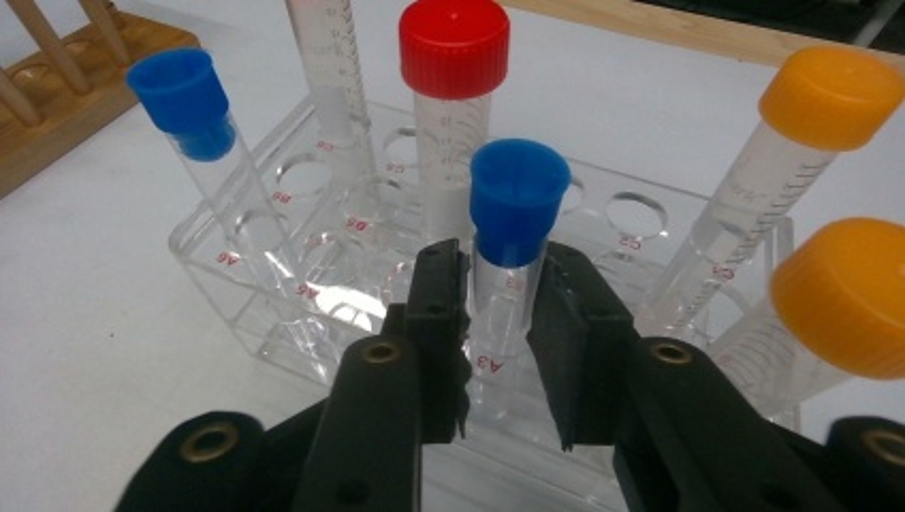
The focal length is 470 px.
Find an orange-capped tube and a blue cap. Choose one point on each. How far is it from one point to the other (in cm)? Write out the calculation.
Orange-capped tube: at (820, 333), depth: about 6.3 cm
Blue cap: at (519, 171), depth: about 6.4 cm
Difference across the image: about 4.7 cm
Depth difference = 6.4 - 6.3 = 0.1 cm
Total distance = sqrt(difference across the image^2 + depth difference^2) = sqrt(4.7^2 + 0.1^2) = 4.7 cm
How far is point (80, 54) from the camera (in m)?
0.271
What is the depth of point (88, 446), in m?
0.159
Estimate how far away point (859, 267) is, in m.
0.061
